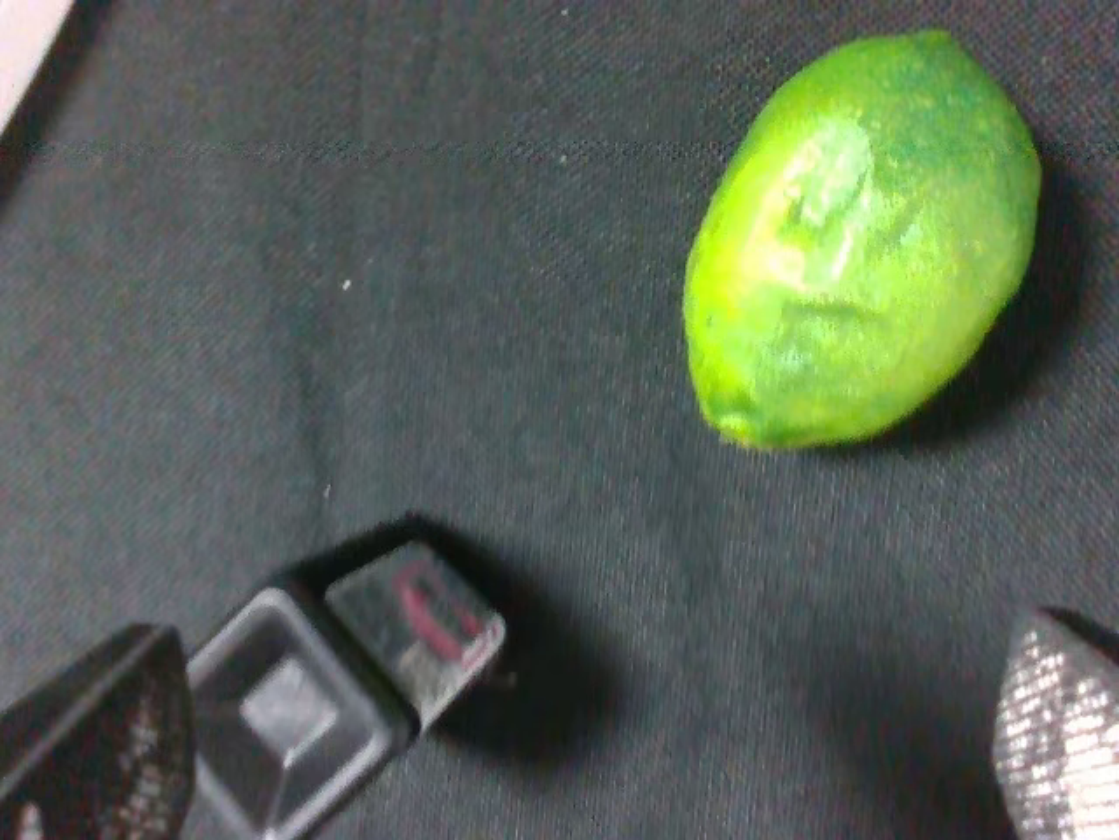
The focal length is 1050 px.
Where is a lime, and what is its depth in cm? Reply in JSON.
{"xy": [864, 245], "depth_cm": 19.0}
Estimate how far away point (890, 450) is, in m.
0.248
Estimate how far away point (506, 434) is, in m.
0.265
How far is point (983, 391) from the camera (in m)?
0.244
